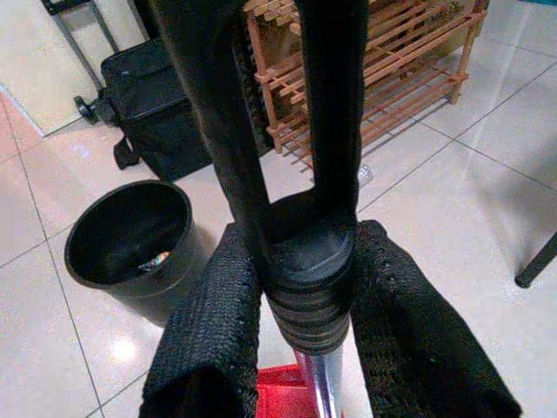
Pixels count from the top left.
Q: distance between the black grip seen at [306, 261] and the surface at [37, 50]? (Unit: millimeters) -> 1474
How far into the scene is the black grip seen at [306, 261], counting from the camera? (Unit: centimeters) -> 7.5
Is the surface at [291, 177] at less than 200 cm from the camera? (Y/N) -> Y
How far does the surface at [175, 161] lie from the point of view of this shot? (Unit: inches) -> 40.3
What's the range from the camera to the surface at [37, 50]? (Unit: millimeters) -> 1185
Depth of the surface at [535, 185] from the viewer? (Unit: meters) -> 0.838
